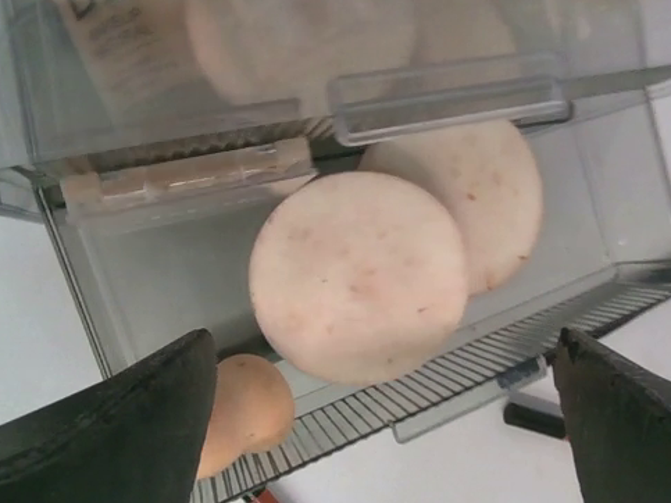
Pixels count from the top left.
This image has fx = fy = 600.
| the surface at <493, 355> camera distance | 24.7 centimetres |
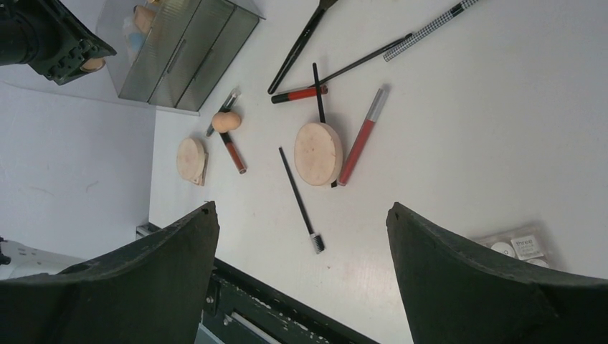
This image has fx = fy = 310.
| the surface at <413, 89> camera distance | 35.7 centimetres |
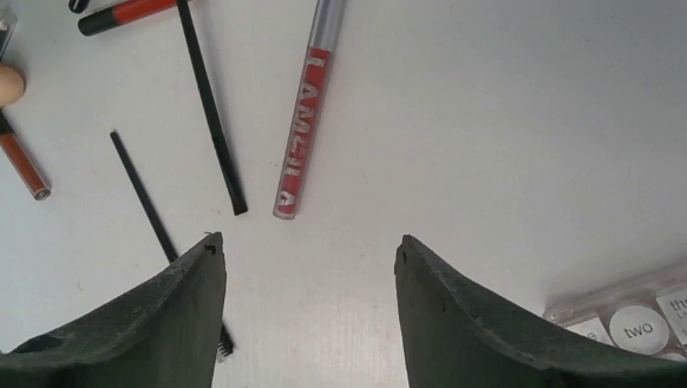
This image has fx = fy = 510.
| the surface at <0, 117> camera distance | 40.8 centimetres |
